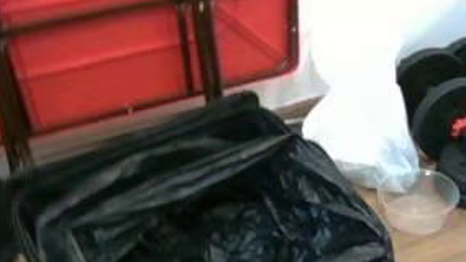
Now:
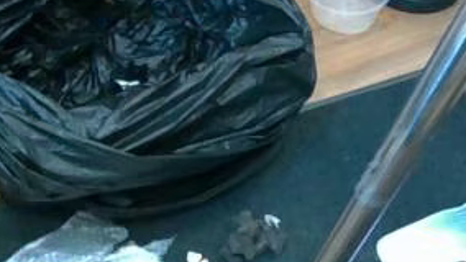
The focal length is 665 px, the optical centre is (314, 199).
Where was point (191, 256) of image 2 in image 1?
out of view
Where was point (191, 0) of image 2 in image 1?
[277, 213]
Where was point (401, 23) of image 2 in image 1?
out of view
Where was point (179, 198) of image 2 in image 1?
out of view
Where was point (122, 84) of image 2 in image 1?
out of view
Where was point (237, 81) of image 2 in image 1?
out of view
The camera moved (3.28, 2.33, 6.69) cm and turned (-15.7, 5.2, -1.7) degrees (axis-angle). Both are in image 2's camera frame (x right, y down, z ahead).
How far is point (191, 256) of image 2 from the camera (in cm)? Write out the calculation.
Match in image 1: out of view, so can't triangulate
Estimated depth ≈ 92.7 cm
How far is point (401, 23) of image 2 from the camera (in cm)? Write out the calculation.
Match in image 1: out of view, so can't triangulate
Estimated depth ≈ 129.7 cm
